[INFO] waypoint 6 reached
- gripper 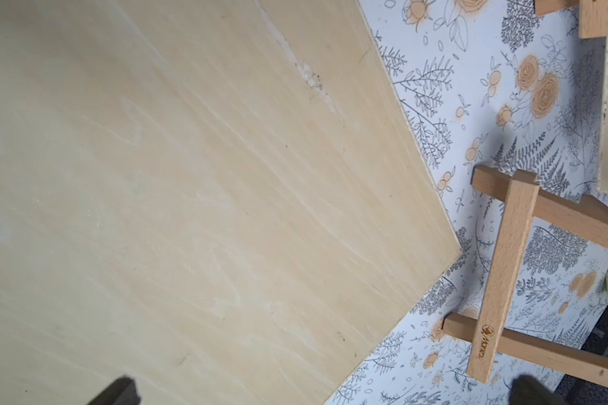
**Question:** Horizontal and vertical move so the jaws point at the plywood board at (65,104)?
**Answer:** Left: 11.3 centimetres, up: 3.9 centimetres.

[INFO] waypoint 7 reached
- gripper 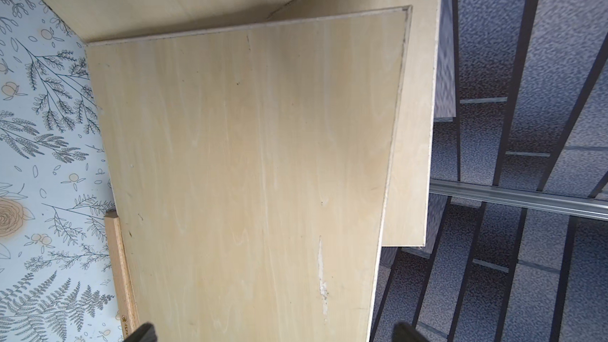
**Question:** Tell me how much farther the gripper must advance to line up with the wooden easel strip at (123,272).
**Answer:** Approximately 17.8 centimetres.

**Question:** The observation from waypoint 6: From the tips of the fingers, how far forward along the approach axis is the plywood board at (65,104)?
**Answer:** Approximately 10.3 centimetres.

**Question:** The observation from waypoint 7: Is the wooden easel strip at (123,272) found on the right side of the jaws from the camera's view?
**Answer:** Nope.

